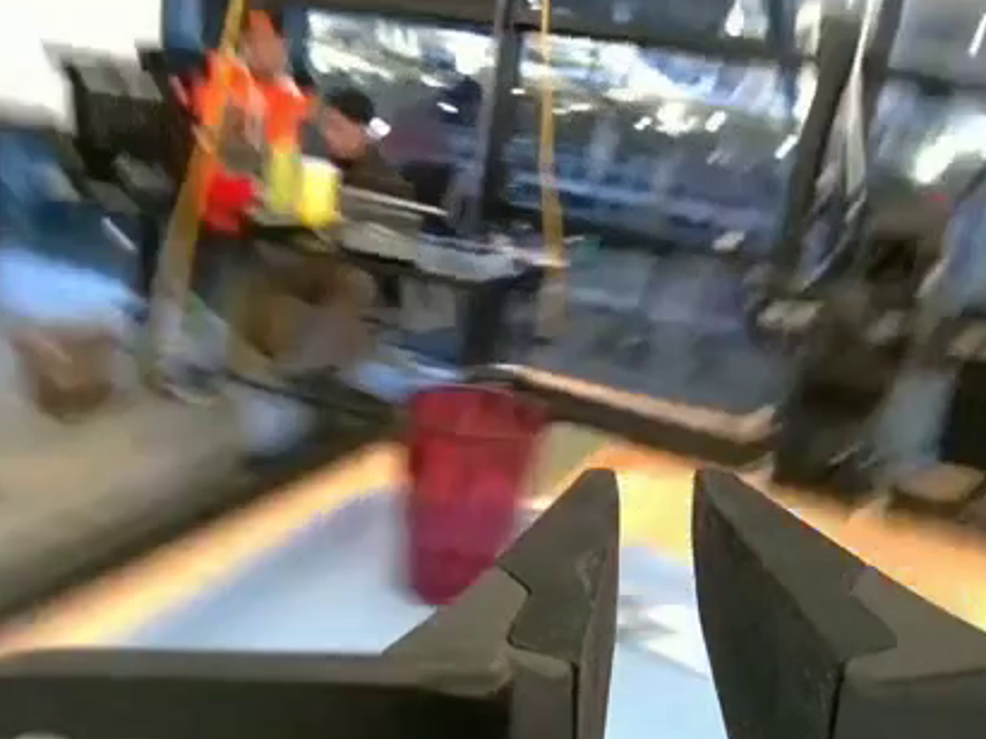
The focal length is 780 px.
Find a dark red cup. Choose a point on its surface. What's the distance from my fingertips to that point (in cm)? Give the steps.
Where the fingertips would meet: at (650, 507), depth ≈ 11.0 cm
Dark red cup: at (457, 409), depth ≈ 48.2 cm
Ahead = object depth - fingertip depth = 48.2 - 11.0 = 37.2 cm
Right of the fingertips ≈ -8.5 cm
Down from the fingertips ≈ 0.4 cm
Total distance = sqrt(ahead^2 + right^2 + down^2) = sqrt(37.2^2 + (-8.5)^2 + 0.4^2) = 38.2 cm
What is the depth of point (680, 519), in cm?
63.1
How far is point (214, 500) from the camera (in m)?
0.49
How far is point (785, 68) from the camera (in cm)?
331.9
